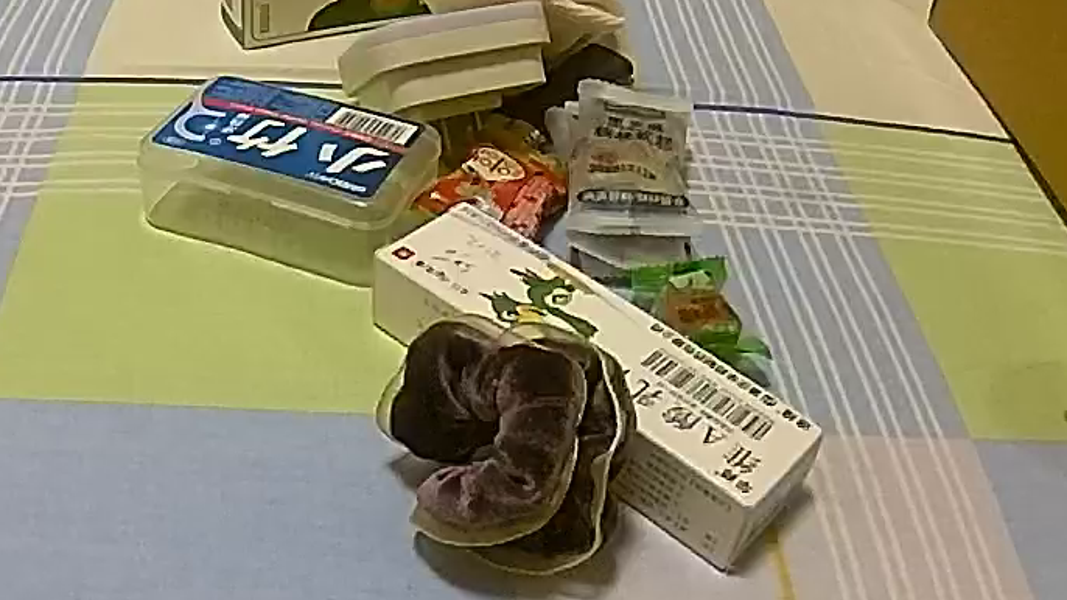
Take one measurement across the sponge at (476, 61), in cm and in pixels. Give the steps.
Real size: about 7.1 cm
Edge pixels: (341, 83), (550, 49)
Size in pixels = sqrt((550 - 341)^2 + (83 - 49)^2) = 212 px
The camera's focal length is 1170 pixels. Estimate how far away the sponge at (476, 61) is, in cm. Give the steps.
Distance from the camera = focal length * real size / size in pixels = 1170 * 7.1 / 212 = 39.2 cm
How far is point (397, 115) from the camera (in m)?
0.36
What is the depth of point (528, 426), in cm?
25.4
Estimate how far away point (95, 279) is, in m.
0.35
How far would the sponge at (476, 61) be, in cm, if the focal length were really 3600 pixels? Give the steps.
Distance from the camera = focal length * real size / size in pixels = 3600 * 7.1 / 212 = 120.6 cm
